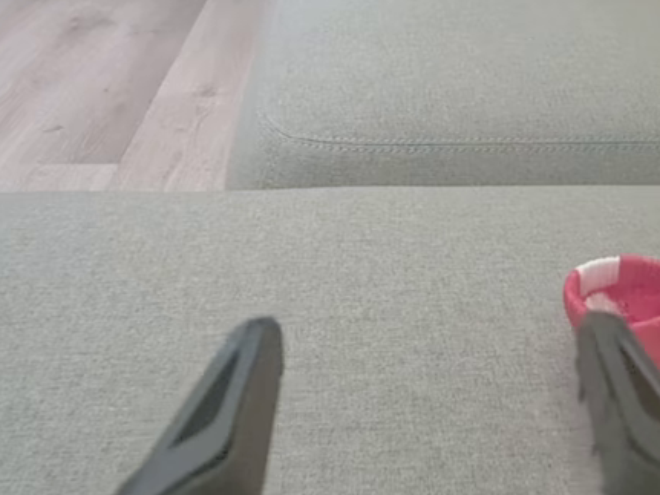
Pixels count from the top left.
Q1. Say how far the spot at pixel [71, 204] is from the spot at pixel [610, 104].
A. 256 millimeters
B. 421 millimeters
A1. B. 421 millimeters

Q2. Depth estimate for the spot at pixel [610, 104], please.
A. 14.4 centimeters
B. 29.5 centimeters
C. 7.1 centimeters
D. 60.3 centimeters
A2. D. 60.3 centimeters

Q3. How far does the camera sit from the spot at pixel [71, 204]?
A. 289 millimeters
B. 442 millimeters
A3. B. 442 millimeters

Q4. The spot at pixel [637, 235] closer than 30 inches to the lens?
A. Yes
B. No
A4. A. Yes

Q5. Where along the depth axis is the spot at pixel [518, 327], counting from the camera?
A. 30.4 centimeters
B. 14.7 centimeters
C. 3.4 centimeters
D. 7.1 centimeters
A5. A. 30.4 centimeters

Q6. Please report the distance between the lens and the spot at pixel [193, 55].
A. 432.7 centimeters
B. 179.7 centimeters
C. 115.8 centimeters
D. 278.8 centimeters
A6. B. 179.7 centimeters

